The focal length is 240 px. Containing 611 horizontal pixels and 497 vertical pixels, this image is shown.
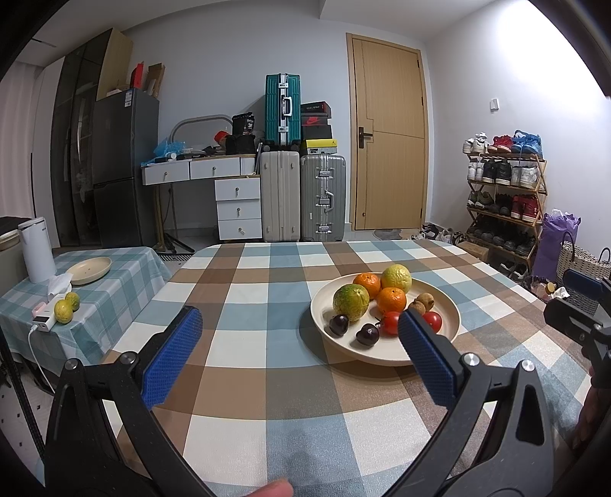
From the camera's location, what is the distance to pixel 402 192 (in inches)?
93.21

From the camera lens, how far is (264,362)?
221 mm

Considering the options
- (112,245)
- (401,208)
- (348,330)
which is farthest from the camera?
(401,208)

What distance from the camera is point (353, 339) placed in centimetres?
25.1

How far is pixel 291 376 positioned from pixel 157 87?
2616mm

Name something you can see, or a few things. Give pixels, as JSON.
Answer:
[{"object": "empty cream plate", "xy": [91, 270]}]

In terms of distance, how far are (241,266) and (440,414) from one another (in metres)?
0.42

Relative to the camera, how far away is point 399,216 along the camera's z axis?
8.030 feet

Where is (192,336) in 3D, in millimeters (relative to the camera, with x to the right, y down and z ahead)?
(-50, 45, 96)

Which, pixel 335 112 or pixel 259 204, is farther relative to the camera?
pixel 335 112

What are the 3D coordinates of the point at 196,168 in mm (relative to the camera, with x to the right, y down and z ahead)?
(-774, -535, 1583)

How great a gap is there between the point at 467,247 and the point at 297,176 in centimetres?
135.7

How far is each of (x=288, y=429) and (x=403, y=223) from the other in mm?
2644

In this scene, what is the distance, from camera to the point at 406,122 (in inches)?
83.97

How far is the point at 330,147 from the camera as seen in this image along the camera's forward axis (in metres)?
1.79

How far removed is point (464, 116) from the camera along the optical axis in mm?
1637

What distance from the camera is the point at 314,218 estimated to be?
1790 millimetres

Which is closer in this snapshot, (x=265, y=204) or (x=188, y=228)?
(x=265, y=204)
